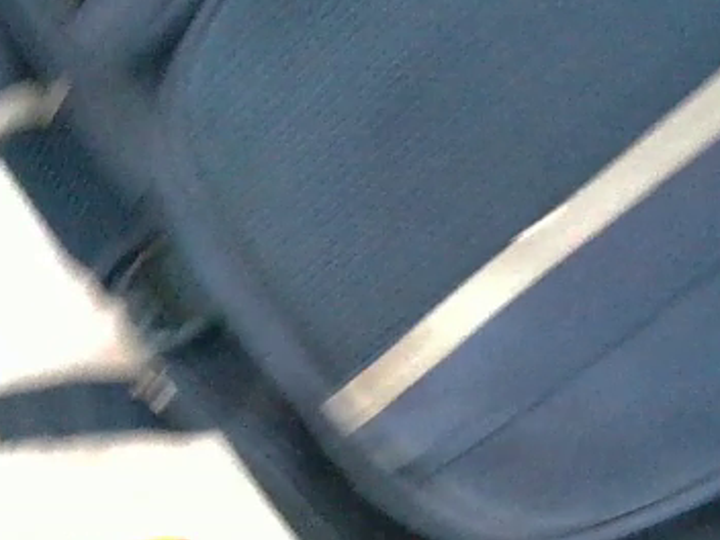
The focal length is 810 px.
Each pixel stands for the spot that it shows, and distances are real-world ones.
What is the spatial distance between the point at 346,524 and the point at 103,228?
132 mm

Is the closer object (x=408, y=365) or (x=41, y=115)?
(x=408, y=365)

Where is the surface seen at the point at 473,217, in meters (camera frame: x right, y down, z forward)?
(0.024, -0.011, 0.170)

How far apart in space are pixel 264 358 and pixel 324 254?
3.1cm

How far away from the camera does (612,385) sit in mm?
151

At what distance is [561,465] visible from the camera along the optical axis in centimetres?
15.6

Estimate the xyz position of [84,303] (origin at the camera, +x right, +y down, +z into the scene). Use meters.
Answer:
(-0.104, 0.013, 0.323)

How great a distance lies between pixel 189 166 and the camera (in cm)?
21.0

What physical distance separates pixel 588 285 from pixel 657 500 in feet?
0.141

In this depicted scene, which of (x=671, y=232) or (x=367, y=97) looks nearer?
(x=671, y=232)

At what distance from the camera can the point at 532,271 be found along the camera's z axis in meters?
0.161

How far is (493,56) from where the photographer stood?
174 mm

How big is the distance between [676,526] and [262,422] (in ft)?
0.368

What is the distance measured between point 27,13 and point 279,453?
0.162m

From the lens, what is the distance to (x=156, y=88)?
226 mm

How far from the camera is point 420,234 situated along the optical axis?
0.175m

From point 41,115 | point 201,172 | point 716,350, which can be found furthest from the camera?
point 41,115

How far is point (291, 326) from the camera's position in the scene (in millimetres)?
191

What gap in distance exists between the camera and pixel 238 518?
0.909ft

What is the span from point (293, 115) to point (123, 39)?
0.069 m

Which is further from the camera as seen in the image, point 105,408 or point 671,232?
point 105,408

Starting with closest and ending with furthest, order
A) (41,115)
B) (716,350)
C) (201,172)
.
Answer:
(716,350), (201,172), (41,115)

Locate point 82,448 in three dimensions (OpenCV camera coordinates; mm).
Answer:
(-103, 67, 315)
